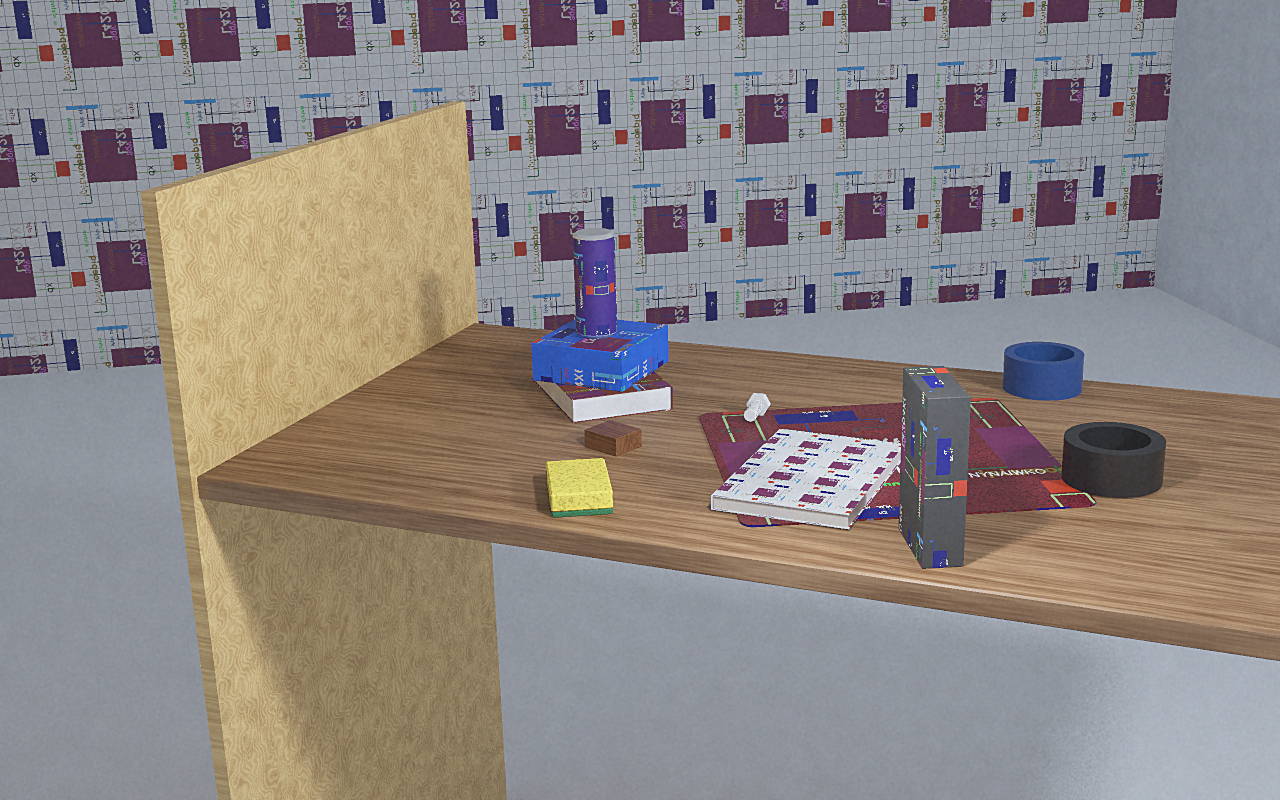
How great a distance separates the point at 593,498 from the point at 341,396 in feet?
1.788

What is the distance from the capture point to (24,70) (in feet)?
15.706

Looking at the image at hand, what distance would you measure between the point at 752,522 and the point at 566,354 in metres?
0.445

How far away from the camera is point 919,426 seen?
1.515 m

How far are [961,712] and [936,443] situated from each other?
61.30 inches

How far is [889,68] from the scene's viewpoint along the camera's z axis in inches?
208.72

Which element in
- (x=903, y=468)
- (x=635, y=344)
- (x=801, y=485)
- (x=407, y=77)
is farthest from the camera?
(x=407, y=77)

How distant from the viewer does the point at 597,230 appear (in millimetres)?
2006

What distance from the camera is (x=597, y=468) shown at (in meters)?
1.737

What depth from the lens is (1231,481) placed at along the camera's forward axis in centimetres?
172.6

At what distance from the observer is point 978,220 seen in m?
5.533

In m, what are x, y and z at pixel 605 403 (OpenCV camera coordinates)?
(-0.043, 0.004, 1.970)

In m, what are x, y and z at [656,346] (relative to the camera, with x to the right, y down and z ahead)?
(0.021, -0.069, 2.049)

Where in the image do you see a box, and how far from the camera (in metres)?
(600,356), 1.972 metres

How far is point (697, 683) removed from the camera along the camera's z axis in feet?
10.001

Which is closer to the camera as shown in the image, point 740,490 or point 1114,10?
point 740,490

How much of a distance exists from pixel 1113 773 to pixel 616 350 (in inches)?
52.15

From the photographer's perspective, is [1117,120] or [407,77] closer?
[407,77]
